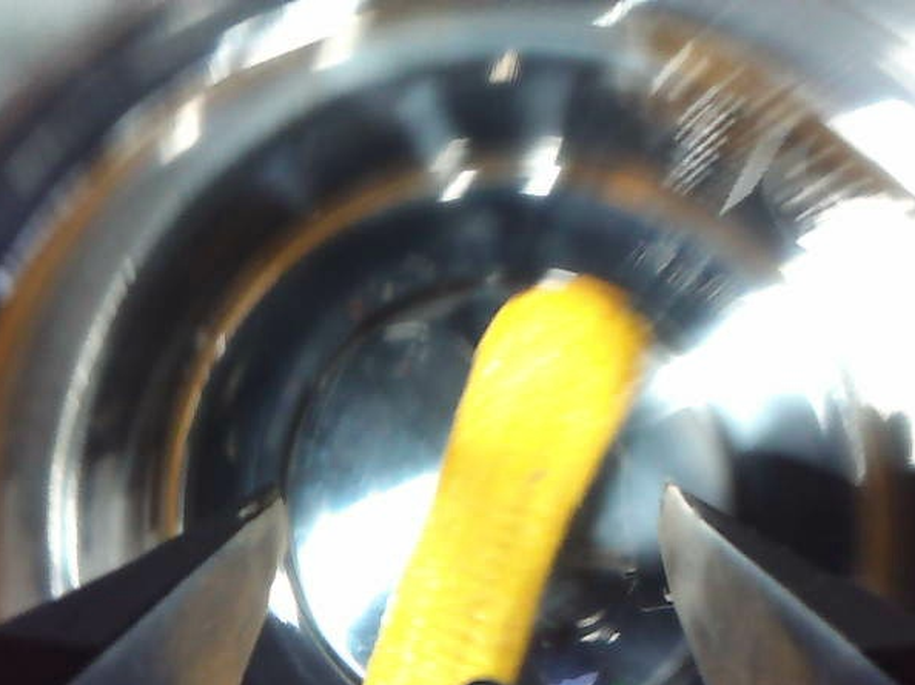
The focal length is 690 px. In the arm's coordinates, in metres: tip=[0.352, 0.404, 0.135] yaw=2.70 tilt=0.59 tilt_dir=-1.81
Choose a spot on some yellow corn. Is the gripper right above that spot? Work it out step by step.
Yellow corn: pixel (515, 464)
Going straight down, the gripper lands at: (484, 502)
Offset right in the image ≈ 0.007 m
Offset up in the image ≈ 0.009 m
Image right, in the arm's axes = (cos(yaw), sin(yaw)) = (cos(2.70), sin(2.70)) = (-0.904, 0.427)
Image up, in the arm's axes = (-sin(yaw), cos(yaw)) = (-0.427, -0.904)
Move = offset right · image right + offset up · image up = 0.007 · (-0.904, 0.427) + 0.009 · (-0.427, -0.904) = (-0.010, -0.005) m
Target = tip + move = (0.352, 0.404) + (-0.010, -0.005) = (0.342, 0.399) m
Length of the move = √((-0.010)² + (-0.005)²) = 0.011 m
Lined up (within 0.02 m)? 0.011 < 0.02, so yes
